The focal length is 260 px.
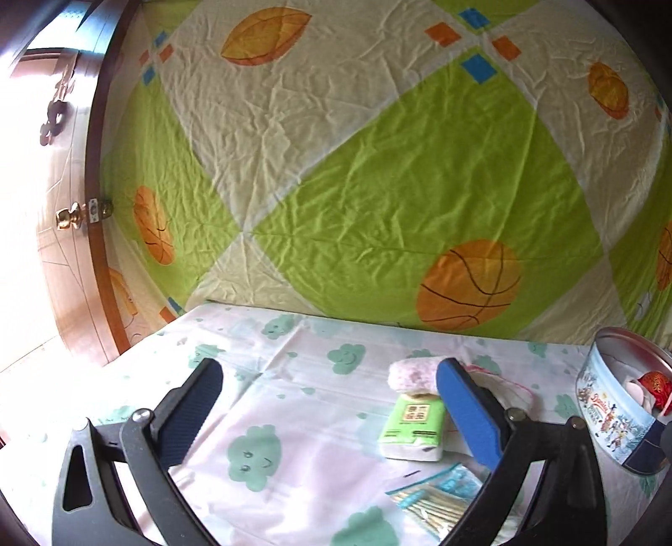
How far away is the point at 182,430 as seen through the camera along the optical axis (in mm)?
69

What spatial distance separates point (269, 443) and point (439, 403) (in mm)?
150

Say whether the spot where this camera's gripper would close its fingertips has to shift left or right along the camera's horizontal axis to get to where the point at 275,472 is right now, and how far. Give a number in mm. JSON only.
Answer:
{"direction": "left", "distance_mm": 41}

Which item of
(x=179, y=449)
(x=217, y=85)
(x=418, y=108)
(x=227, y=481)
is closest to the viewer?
(x=179, y=449)

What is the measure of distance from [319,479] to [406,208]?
0.28 m

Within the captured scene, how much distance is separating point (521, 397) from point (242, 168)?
0.44 meters

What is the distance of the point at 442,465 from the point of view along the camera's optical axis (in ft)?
0.52

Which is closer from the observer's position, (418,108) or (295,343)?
(418,108)

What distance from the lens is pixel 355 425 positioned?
212mm

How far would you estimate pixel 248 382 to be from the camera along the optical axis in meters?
0.26

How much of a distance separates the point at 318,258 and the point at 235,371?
0.582ft

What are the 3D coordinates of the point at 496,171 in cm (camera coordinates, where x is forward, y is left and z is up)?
(23.1, -19.7, 13.5)

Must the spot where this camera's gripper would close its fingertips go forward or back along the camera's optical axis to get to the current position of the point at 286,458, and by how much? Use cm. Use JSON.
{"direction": "forward", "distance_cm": 4.4}

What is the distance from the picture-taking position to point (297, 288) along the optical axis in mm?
370

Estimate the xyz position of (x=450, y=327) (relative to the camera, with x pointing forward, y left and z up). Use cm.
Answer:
(34.7, -18.1, -6.0)

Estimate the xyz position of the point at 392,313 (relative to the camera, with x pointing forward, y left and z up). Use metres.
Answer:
(0.353, -0.090, -0.037)

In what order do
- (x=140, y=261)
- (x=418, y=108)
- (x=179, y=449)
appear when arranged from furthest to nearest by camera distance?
(x=140, y=261) > (x=418, y=108) > (x=179, y=449)

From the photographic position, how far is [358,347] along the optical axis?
1.111ft

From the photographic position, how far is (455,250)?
0.926 ft

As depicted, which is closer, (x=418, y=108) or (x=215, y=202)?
(x=418, y=108)

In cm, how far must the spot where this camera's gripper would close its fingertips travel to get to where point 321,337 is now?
23.3

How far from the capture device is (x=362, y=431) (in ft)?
0.67

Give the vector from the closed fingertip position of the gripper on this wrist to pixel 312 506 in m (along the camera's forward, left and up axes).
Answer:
(0.003, 0.011, -0.122)

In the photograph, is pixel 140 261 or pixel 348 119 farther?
pixel 140 261

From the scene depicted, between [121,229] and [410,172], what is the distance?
0.64 metres

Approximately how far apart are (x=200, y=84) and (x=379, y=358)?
49.4 centimetres

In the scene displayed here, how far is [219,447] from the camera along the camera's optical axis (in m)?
0.17
